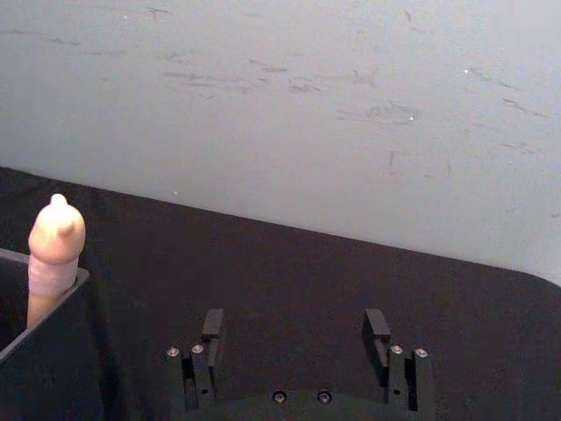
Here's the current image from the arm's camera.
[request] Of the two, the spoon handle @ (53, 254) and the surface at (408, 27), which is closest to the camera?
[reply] spoon handle @ (53, 254)
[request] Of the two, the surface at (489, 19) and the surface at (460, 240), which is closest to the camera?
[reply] surface at (489, 19)
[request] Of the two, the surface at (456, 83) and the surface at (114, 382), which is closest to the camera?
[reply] surface at (114, 382)
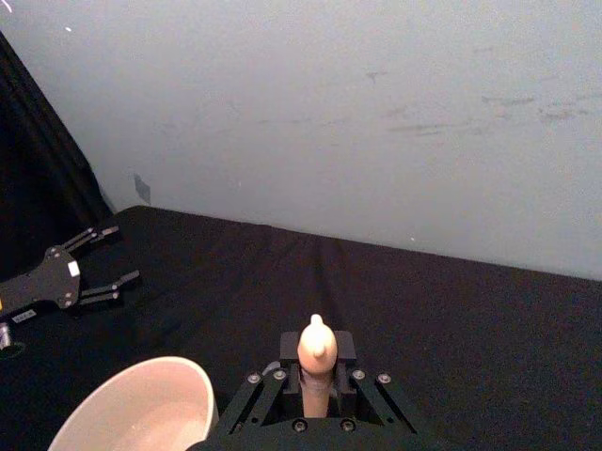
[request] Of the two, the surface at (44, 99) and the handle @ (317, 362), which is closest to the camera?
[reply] handle @ (317, 362)
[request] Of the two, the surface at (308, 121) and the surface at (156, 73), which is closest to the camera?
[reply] surface at (308, 121)
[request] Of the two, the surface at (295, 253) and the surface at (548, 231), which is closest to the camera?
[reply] surface at (548, 231)
